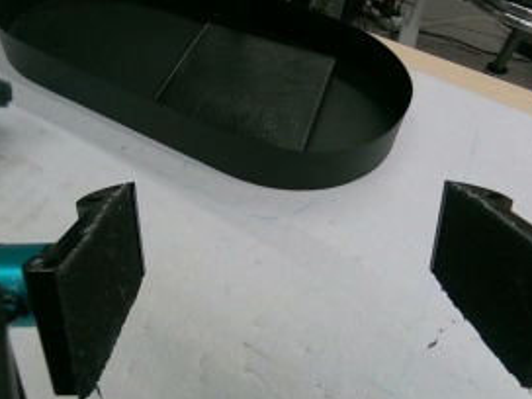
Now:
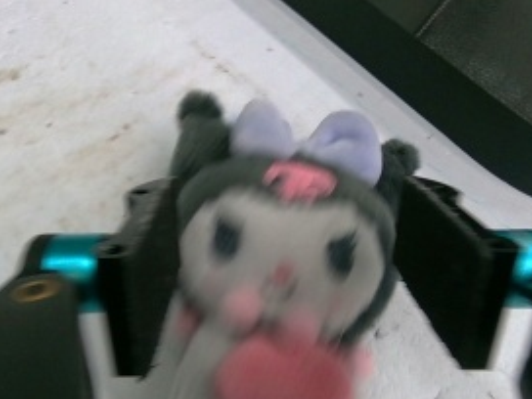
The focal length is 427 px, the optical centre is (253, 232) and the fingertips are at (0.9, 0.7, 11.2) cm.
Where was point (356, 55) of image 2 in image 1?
[119, 119]
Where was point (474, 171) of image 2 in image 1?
[223, 181]
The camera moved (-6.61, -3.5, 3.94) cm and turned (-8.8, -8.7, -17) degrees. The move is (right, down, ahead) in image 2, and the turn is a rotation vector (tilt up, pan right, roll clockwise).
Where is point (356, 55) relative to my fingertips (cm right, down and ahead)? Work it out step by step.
Same point in image 1: (119, 119)
Lens distortion: small
Corrected for the turn = (119, 119) rotated by (8.8, 8.7, 17) degrees = (230, 24)
Parallax in x = 230 - 356 = -126 px
Pixels from centre = 230 - 253 = -23 px
Depth = (focal length * move right - pixels from centre * move ahead) / parallax = (427 * (-6.61) - (-23) * 3.94) / (-126) = (-2822.47 - (-90.62)) / (-126) = -2731.85 / (-126) = 21.7 cm
Right of the camera = (x - centre x) * depth / focal length = (356 - 253) * 21.7 / 427 = 5.2 cm
Down from the camera = (y - centre y) * depth / focal length = (55 - 232) * 21.7 / 427 = -9.0 cm
Offset = (right, down, depth) - fingertips = (5.2, -9.0, 21.7) - (0.9, 0.7, 11.2) = (4.3, -9.7, 10.5) cm
Is that point where the fingertips would close? no
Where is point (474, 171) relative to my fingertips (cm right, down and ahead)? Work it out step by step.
Same point in image 1: (223, 181)
Lens distortion: small
Corrected for the turn = (223, 181) rotated by (8.8, 8.7, 17) degrees = (314, 116)
Parallax in x = 314 - 474 = -160 px
Pixels from centre = 314 - 253 = 61 px
Depth = (focal length * move right - pixels from centre * move ahead) / parallax = (427 * (-6.61) - 61 * 3.94) / (-160) = (-2822.47 - 240.34) / (-160) = -3062.81 / (-160) = 19.1 cm
Right of the camera = (x - centre x) * depth / focal length = (474 - 253) * 19.1 / 427 = 9.9 cm
Down from the camera = (y - centre y) * depth / focal length = (171 - 232) * 19.1 / 427 = -2.7 cm
Offset = (right, down, depth) - fingertips = (9.9, -2.7, 19.1) - (0.9, 0.7, 11.2) = (9.0, -3.4, 7.9) cm
Is that point where the fingertips would close? no
